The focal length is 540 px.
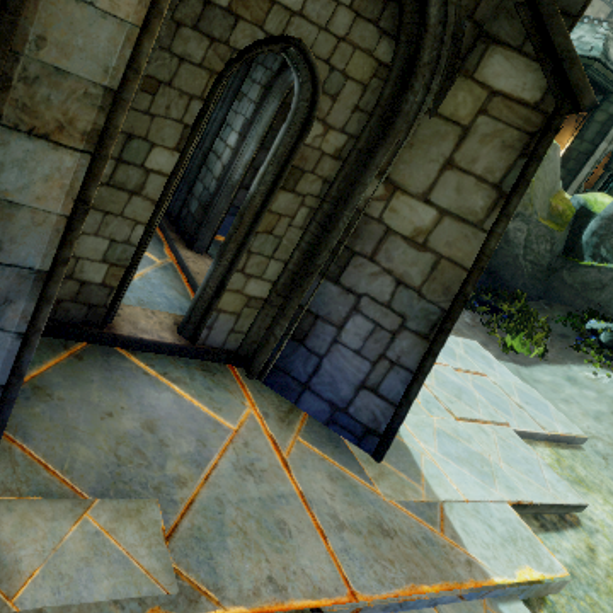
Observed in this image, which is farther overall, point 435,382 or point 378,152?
point 435,382

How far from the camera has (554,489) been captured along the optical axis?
7.33 metres

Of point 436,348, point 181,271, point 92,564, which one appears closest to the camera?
point 92,564

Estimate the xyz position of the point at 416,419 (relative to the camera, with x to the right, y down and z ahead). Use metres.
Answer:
(1.18, 1.22, 6.85)

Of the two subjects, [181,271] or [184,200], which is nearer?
[181,271]

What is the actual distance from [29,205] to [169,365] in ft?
8.72

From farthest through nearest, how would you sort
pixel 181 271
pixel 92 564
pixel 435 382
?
pixel 435 382, pixel 181 271, pixel 92 564

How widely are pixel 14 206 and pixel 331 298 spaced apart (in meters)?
3.23

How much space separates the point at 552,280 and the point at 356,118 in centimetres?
1068

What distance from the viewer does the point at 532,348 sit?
12.3m

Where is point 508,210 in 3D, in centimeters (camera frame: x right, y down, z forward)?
(161, -82, 472)

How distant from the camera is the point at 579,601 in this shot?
19.9 feet

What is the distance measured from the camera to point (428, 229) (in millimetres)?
4919

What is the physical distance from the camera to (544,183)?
1427 cm

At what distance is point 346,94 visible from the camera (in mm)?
4429

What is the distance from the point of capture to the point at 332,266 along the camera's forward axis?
518 cm

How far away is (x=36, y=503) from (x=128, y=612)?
77 cm

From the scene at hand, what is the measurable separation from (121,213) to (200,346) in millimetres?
1686

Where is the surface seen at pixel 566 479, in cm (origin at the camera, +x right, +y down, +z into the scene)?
(326, 213, 830)

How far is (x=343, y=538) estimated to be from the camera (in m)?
4.52

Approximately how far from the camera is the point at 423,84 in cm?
450

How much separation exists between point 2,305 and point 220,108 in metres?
4.99

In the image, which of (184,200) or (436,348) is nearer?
(436,348)
